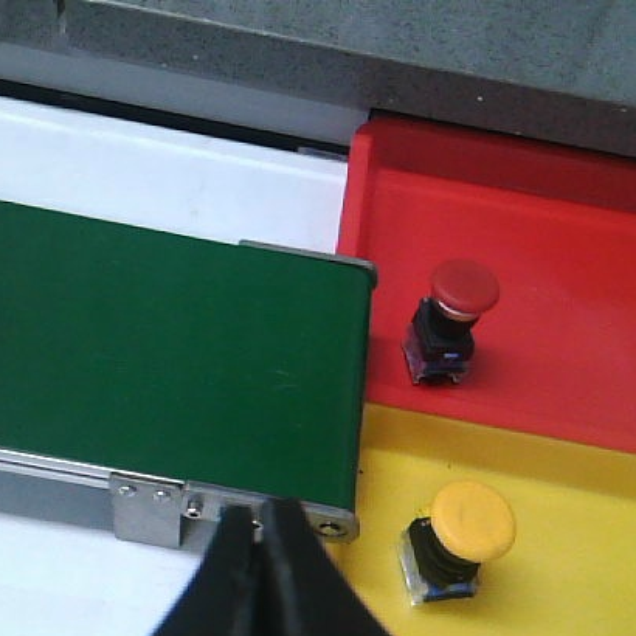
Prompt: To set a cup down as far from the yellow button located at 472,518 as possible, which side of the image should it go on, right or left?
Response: left

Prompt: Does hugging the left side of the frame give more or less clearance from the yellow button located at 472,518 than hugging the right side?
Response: more

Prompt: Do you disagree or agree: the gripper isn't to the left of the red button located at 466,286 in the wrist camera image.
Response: disagree

